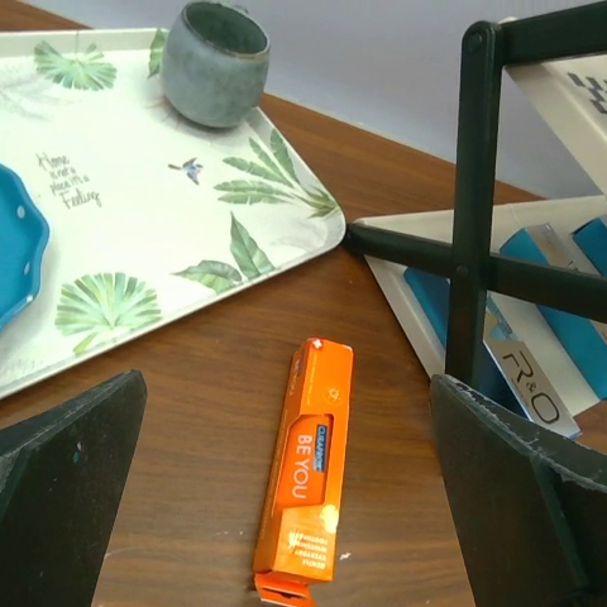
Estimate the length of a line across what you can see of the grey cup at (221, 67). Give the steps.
Physical span ≈ 9.0 cm
Endpoints: (165, 49), (264, 82)
Span in pixels = √((264 - 165)² + (82 - 49)²) = 104 px
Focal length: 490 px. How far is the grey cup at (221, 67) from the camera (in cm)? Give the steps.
Depth = focal length × physical span / span in pixels = 490 × 9.0 / 104 = 42.4 cm
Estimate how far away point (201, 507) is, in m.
0.308
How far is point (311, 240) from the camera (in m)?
0.459
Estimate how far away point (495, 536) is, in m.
0.099
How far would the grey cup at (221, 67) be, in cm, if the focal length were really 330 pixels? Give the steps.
Depth = focal length × physical span / span in pixels = 330 × 9.0 / 104 = 28.6 cm
